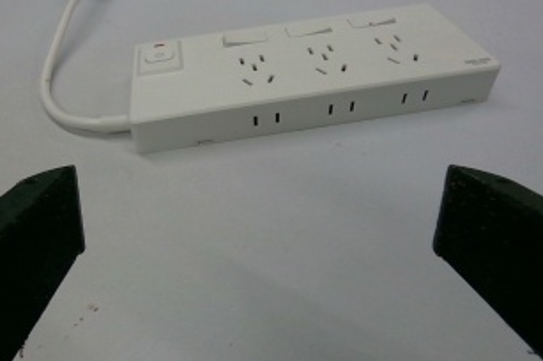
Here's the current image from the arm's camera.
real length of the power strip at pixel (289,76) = 21.2 cm
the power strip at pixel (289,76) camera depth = 22.6 cm
